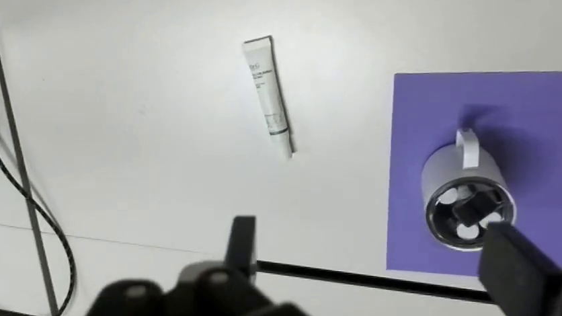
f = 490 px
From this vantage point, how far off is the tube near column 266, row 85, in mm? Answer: Depth: 574mm.
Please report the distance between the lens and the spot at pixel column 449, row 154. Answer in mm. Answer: Roughly 535mm.
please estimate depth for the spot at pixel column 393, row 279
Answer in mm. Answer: Approximately 657mm.
